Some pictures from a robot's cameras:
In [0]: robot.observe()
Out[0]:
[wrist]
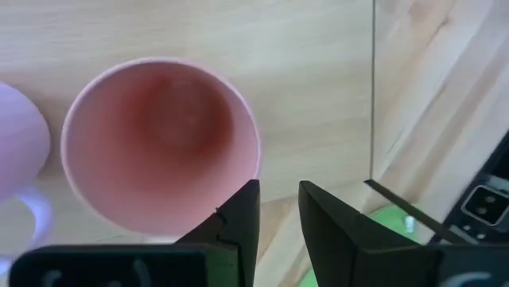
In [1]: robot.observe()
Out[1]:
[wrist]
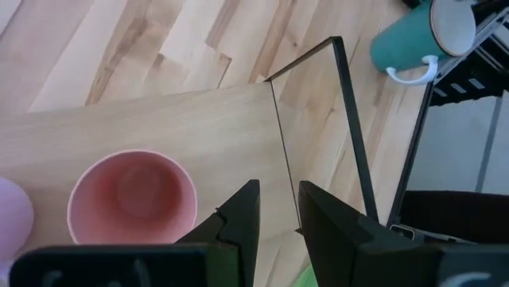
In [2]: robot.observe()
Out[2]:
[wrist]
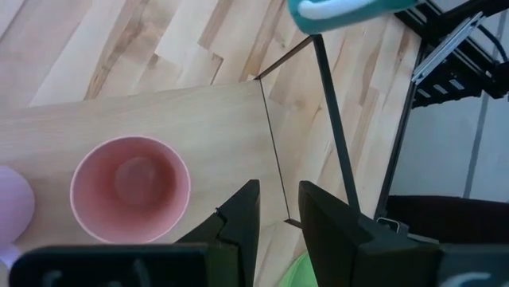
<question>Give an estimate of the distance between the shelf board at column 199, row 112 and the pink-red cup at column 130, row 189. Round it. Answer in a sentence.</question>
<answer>The straight-line distance between the shelf board at column 199, row 112 and the pink-red cup at column 130, row 189 is 0.12 metres.</answer>
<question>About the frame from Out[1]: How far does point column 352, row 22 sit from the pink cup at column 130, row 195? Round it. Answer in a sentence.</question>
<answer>The Euclidean distance from the pink cup at column 130, row 195 to point column 352, row 22 measures 0.44 metres.</answer>
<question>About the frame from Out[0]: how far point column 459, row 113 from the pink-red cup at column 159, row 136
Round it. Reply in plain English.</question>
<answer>Straight-line distance, point column 459, row 113 to the pink-red cup at column 159, row 136: 0.36 metres.</answer>
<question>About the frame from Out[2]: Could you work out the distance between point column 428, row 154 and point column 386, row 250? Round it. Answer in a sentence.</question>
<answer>Point column 428, row 154 and point column 386, row 250 are 1.87 metres apart.</answer>
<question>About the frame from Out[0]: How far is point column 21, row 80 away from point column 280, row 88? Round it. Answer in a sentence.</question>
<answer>A straight line from point column 21, row 80 to point column 280, row 88 would be 0.19 metres long.</answer>
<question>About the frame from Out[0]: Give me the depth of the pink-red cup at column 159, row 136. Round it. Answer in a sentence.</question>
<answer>The pink-red cup at column 159, row 136 has a depth from the camera of 0.21 metres.</answer>
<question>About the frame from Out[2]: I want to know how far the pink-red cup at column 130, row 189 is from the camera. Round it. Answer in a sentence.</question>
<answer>Measured from the camera, the pink-red cup at column 130, row 189 is 0.29 metres away.</answer>
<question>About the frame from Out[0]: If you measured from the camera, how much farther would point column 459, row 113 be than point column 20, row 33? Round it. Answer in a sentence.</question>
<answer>The front-to-back separation from point column 20, row 33 back to point column 459, row 113 is 0.15 metres.</answer>
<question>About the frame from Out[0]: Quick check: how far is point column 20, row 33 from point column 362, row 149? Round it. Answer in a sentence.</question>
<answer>From point column 20, row 33 to point column 362, row 149 it is 0.29 metres.</answer>
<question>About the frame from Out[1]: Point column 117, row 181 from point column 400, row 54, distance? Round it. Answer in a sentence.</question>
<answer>Measured point to point, point column 117, row 181 and point column 400, row 54 are 0.44 metres apart.</answer>
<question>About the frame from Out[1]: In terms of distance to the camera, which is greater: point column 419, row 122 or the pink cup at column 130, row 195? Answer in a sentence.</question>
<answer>As for point column 419, row 122 and the pink cup at column 130, row 195, the farther away is point column 419, row 122.</answer>
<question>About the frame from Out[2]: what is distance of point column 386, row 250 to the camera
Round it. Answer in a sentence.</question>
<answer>Looking through the camera, point column 386, row 250 is about 0.05 metres away.</answer>
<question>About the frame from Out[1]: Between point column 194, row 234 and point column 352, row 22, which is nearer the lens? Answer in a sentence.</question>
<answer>Of point column 352, row 22 and point column 194, row 234, the one in front from the camera's view is point column 194, row 234.</answer>
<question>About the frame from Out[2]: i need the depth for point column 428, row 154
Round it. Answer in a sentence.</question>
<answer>Point column 428, row 154 is at a depth of 1.60 metres.</answer>
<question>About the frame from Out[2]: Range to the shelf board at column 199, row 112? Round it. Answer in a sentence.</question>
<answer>Measured from the camera, the shelf board at column 199, row 112 is 0.32 metres away.</answer>
